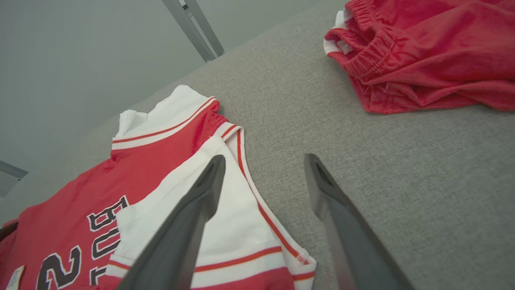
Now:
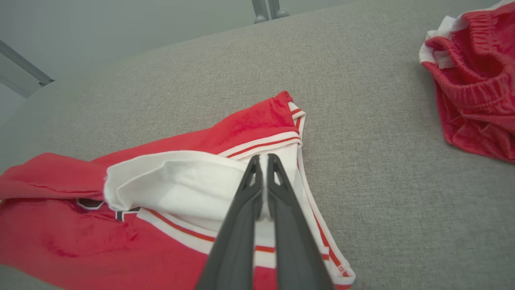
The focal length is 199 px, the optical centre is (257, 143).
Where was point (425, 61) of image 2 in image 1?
[330, 52]
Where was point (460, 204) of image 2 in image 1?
[394, 161]
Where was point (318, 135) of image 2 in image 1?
[259, 142]
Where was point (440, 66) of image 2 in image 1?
[344, 52]
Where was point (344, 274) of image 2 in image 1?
[305, 263]
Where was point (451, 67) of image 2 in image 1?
[352, 49]
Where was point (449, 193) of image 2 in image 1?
[381, 155]
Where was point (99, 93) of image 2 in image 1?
[66, 170]
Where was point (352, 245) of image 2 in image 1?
[308, 235]
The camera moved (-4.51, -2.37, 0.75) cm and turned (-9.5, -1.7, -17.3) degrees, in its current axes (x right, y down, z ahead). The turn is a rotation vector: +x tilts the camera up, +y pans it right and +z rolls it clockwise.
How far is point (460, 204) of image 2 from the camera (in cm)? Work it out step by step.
Same point in image 1: (394, 161)
Lens distortion: too large to triangulate
Estimated depth ≈ 13.4 cm
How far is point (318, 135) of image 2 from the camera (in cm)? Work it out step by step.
Same point in image 1: (259, 142)
Lens distortion: small
Without the rotation = (259, 142) rotated by (9.5, 1.7, 17.3) degrees = (270, 111)
Shift in x = 270 − 318 = -48 px
Pixels from centre = 270 − 257 = 13 px
Depth = (focal length × move right − pixels from centre × move ahead) / shift = (199 × (-4.51) − 13 × 0.75) / (-48) = (-897.49 − 9.75) / (-48) = -907.24 / (-48) = 18.9 cm
